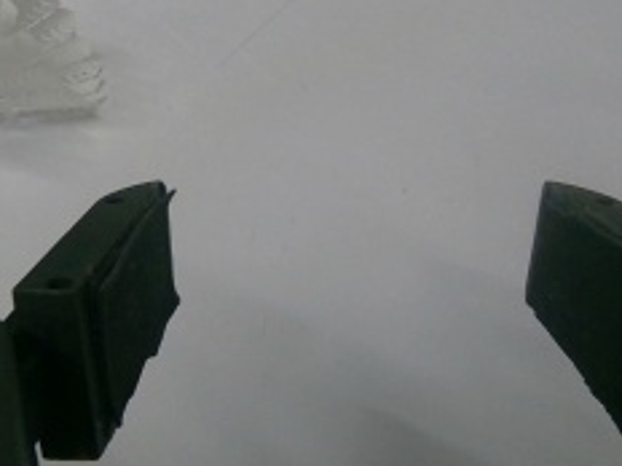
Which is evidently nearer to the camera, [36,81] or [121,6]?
[36,81]

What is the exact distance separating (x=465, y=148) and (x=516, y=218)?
0.109 feet

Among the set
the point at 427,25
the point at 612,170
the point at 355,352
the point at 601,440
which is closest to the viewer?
the point at 601,440

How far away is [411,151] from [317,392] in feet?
0.290

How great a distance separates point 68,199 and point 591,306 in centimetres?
16.5

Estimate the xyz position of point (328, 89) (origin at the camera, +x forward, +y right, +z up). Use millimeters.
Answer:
(218, 7, 54)

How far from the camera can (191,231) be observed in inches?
6.97

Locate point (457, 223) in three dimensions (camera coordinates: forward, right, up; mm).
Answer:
(168, 42, 3)

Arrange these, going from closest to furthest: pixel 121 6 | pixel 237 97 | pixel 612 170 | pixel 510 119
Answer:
pixel 612 170, pixel 510 119, pixel 237 97, pixel 121 6

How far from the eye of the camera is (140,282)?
8.2 centimetres

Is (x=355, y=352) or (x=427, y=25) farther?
(x=427, y=25)

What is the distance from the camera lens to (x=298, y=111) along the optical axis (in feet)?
0.695

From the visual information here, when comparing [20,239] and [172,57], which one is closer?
[20,239]

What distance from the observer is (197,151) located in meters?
0.202

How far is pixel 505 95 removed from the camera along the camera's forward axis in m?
0.206

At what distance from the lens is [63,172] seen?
20.3cm

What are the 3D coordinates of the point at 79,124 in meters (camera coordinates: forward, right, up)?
(0.221, -0.089, 0.042)

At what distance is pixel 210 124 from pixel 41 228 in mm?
68

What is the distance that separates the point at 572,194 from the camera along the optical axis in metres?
0.094

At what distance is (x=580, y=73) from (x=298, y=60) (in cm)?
10.7

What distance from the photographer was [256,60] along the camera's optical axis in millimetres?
238

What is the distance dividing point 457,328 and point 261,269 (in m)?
0.055

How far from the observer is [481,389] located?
0.440 feet
